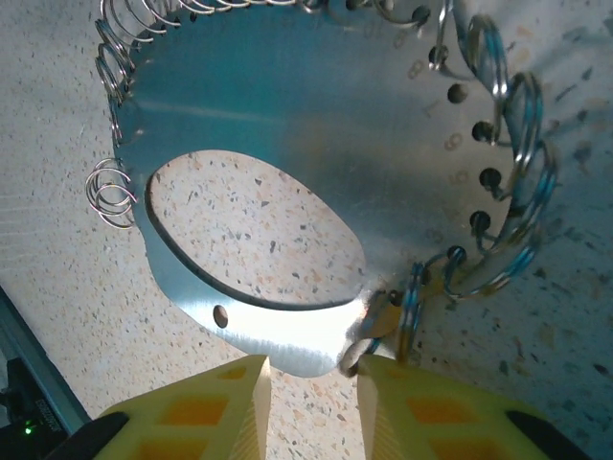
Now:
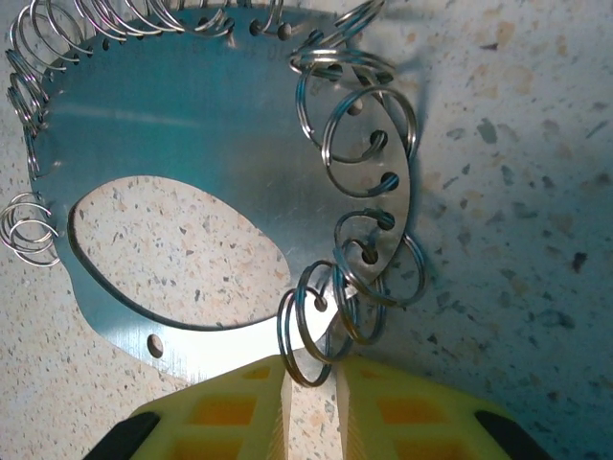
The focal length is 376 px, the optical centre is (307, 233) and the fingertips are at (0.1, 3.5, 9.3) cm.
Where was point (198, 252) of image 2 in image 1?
[274, 219]
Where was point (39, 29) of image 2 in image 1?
[128, 0]
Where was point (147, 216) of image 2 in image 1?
[221, 171]
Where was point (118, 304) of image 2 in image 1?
[187, 271]
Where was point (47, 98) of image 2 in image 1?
[133, 67]
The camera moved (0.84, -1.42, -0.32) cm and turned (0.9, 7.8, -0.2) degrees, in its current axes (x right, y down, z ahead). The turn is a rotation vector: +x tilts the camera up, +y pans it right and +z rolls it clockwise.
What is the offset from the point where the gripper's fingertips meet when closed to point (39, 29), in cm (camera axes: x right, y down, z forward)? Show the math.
Same point in image 1: (128, 0)
Lens distortion: small
Corrected for the turn = (128, 0) rotated by (-0.9, -7.8, 0.2) degrees = (64, -11)
Parallax in y = -11 - 29 = -40 px
Pixels from centre = -11 - 233 = -244 px
Depth = (focal length × move down - pixels from centre × move ahead) / parallax = (376 × (-1.42) - (-244) × (-0.32)) / (-40) = (-533.92 - 78.08) / (-40) = -612 / (-40) = 15.3 cm
Right of the camera = (x - centre x) × depth / focal length = (39 - 307) × 15.3 / 376 = -10.9 cm
Down from the camera = (y - centre y) × depth / focal length = (29 - 233) × 15.3 / 376 = -8.3 cm
From the fingertips = (right, down, depth) - fingertips = (-10.9, -8.3, 15.3) - (0.1, 3.5, 9.3) = (-11.0, -11.8, 6.0) cm
Would the fingertips close on that exact spot? no
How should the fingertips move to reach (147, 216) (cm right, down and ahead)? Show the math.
Same point in image 1: (221, 171)
Lens distortion: small
Corrected for the turn = (221, 171) rotated by (-0.9, -7.8, 0.2) degrees = (166, 174)
Parallax in y = 174 - 216 = -42 px
Pixels from centre = 174 - 233 = -59 px
Depth = (focal length × move down - pixels from centre × move ahead) / parallax = (376 × (-1.42) - (-59) × (-0.32)) / (-42) = (-533.92 - 18.88) / (-42) = -552.8 / (-42) = 13.2 cm
Right of the camera = (x - centre x) × depth / focal length = (147 - 307) × 13.2 / 376 = -5.6 cm
Down from the camera = (y - centre y) × depth / focal length = (216 - 233) × 13.2 / 376 = -0.6 cm
From the fingertips = (right, down, depth) - fingertips = (-5.6, -0.6, 13.2) - (0.1, 3.5, 9.3) = (-5.7, -4.1, 3.9) cm
Would the fingertips close on that exact spot? no
